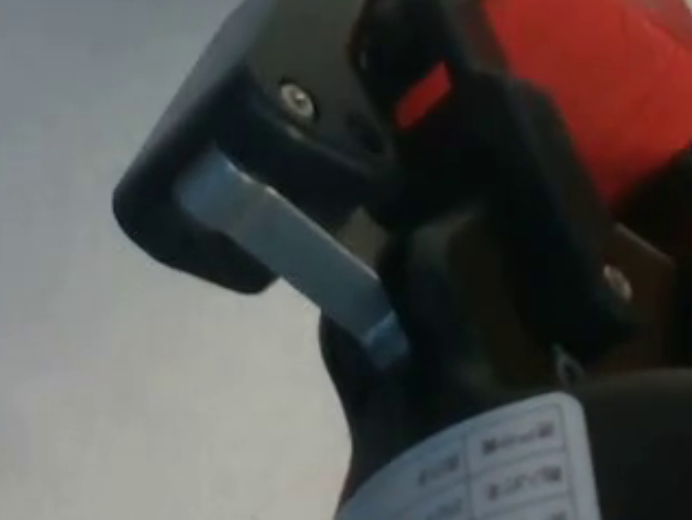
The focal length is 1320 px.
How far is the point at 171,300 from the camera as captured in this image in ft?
1.365

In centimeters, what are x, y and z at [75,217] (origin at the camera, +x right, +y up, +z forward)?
(-7.9, 1.2, 38.6)

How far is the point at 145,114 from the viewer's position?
14.40 inches

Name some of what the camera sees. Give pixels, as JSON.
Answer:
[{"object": "cube", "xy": [586, 42]}]

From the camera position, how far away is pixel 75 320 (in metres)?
0.414

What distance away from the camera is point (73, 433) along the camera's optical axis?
45.0 centimetres

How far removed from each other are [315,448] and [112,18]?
0.196 metres

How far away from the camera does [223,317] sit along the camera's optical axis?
16.78 inches

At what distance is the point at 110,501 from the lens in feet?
1.567

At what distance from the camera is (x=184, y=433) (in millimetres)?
461

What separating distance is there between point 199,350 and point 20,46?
0.129 meters

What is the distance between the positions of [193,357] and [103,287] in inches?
1.74

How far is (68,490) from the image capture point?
1.538ft

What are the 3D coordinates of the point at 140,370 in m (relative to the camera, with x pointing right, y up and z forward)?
(-0.067, -0.036, 0.435)

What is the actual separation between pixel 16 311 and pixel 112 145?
6.9 cm
